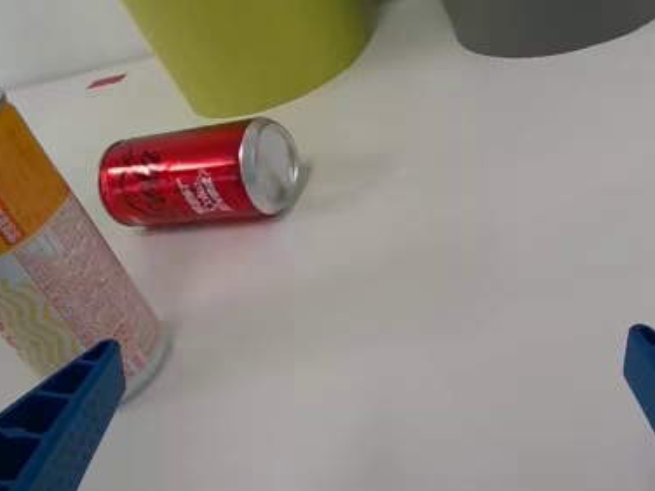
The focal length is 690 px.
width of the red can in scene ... 0.048 m
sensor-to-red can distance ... 0.344 m
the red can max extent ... 0.109 m
